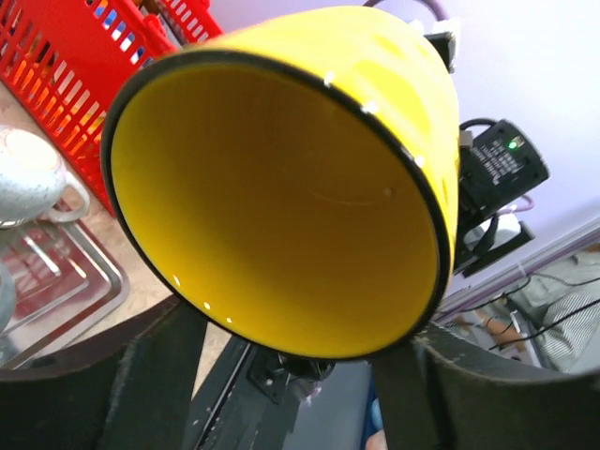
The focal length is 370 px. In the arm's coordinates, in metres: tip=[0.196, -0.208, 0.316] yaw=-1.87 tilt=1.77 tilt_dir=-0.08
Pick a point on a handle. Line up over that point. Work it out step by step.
Handle: pixel (57, 216)
Where the gripper would land: (285, 288)
Gap right in the picture: about -0.109 m
Gap up in the picture: about 0.269 m
Picture right, in the arm's axes = (cos(yaw), sin(yaw)) = (cos(-1.87), sin(-1.87)) = (-0.295, -0.956)
Picture up, in the arm's axes = (-sin(yaw), cos(yaw)) = (0.956, -0.295)
Move = gap right * picture right + gap up * picture up = -0.109 * (-0.295, -0.956) + 0.269 * (0.956, -0.295) = (0.289, 0.025) m
New position = tip + move = (0.196, -0.208) + (0.289, 0.025) = (0.485, -0.183) m
Length of the move = sqrt(0.289^2 + 0.025^2) = 0.290 m
Lined up before moving (within 0.02 m)? 0.290 >= 0.02, so no
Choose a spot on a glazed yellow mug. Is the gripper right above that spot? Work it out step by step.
Glazed yellow mug: pixel (279, 155)
Where the gripper would land: (285, 288)
Gap right in the picture: about -0.035 m
Gap up in the picture: about 0.027 m
Picture right, in the arm's axes = (cos(yaw), sin(yaw)) = (cos(-1.87), sin(-1.87)) = (-0.295, -0.956)
Picture up, in the arm's axes = (-sin(yaw), cos(yaw)) = (0.956, -0.295)
Move = gap right * picture right + gap up * picture up = -0.035 * (-0.295, -0.956) + 0.027 * (0.956, -0.295) = (0.036, 0.025) m
New position = tip + move = (0.196, -0.208) + (0.036, 0.025) = (0.232, -0.183) m
Length of the move = sqrt(0.036^2 + 0.025^2) = 0.044 m
Lined up (within 0.02 m)? 0.044 >= 0.02, so no
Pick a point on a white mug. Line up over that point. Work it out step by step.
White mug: pixel (36, 177)
Where the gripper would land: (285, 288)
Gap right in the picture: about -0.139 m
Gap up in the picture: about 0.218 m
Picture right, in the arm's axes = (cos(yaw), sin(yaw)) = (cos(-1.87), sin(-1.87)) = (-0.295, -0.956)
Picture up, in the arm's axes = (-sin(yaw), cos(yaw)) = (0.956, -0.295)
Move = gap right * picture right + gap up * picture up = -0.139 * (-0.295, -0.956) + 0.218 * (0.956, -0.295) = (0.249, 0.069) m
New position = tip + move = (0.196, -0.208) + (0.249, 0.069) = (0.445, -0.139) m
Length of the move = sqrt(0.249^2 + 0.069^2) = 0.258 m
Lined up before moving (within 0.02 m)? 0.258 >= 0.02, so no
